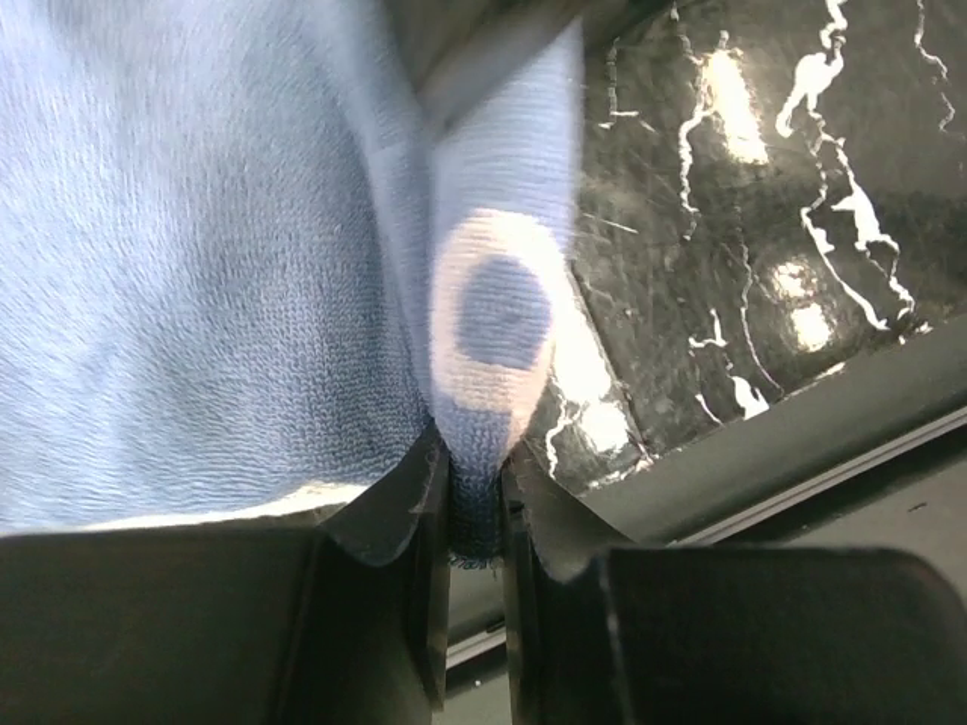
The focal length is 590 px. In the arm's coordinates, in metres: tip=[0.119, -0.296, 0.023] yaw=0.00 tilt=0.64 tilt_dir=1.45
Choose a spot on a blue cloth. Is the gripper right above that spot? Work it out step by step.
Blue cloth: pixel (260, 278)
Where the gripper would land: (478, 444)
Error right in the picture ~ -0.052 m
Error up in the picture ~ 0.041 m
Picture right, in the arm's axes = (cos(yaw), sin(yaw)) = (cos(0.00), sin(0.00)) = (1.000, 0.000)
Picture up, in the arm's axes = (-sin(yaw), cos(yaw)) = (0.000, 1.000)
Move = error right * picture right + error up * picture up = -0.052 * (1.000, 0.000) + 0.041 * (0.000, 1.000) = (-0.052, 0.041) m
Goal = tip + move = (0.119, -0.296) + (-0.052, 0.041) = (0.067, -0.255) m
Distance to move = sqrt((-0.052)**2 + 0.041**2) = 0.066 m
Lined up (within 0.02 m)? 0.066 >= 0.02, so no
